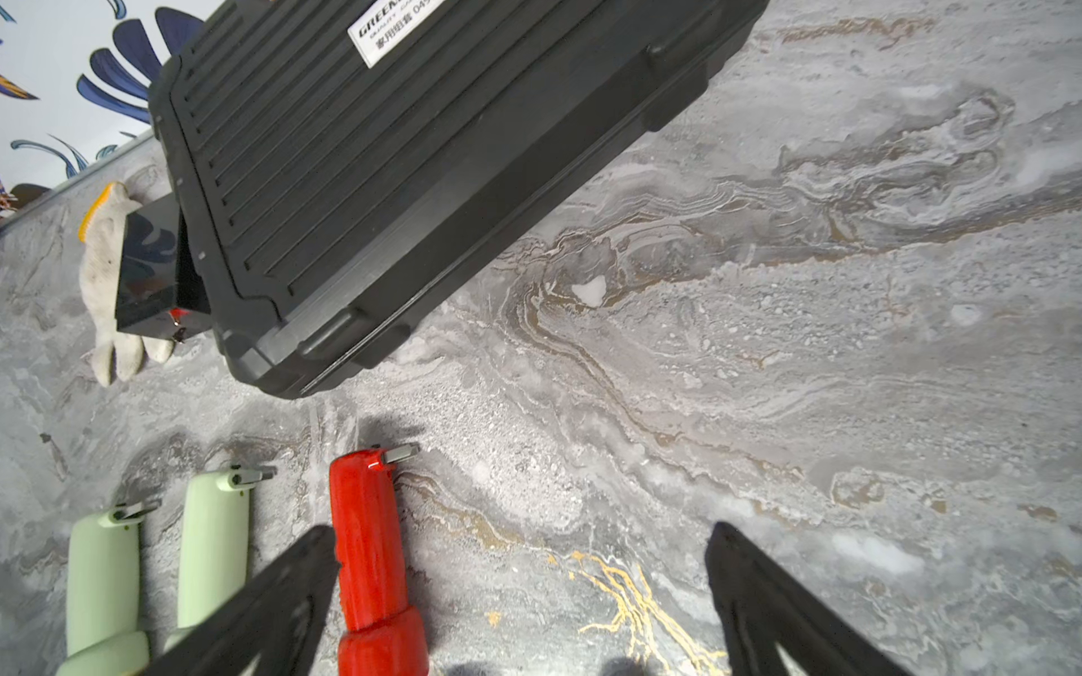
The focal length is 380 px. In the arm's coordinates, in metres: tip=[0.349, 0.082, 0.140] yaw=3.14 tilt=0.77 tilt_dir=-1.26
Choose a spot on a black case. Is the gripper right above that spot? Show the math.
Black case: pixel (380, 146)
Where the gripper would land: (590, 486)
Error right in the image ≈ -0.100 m
Error up in the image ≈ 0.171 m
Image right, in the arm's axes = (cos(yaw), sin(yaw)) = (cos(3.14), sin(3.14)) = (-1.000, 0.002)
Image up, in the arm's axes = (-sin(yaw), cos(yaw)) = (-0.002, -1.000)
Move = error right × image right + error up × image up = -0.100 × (-1.000, 0.002) + 0.171 × (-0.002, -1.000) = (0.100, -0.171) m
Target = tip + move = (0.349, 0.082) + (0.100, -0.171) = (0.449, -0.089) m
Length of the move = √(0.100² + (-0.171)²) = 0.198 m
Lined up (within 0.02 m)? 0.198 ≥ 0.02, so no
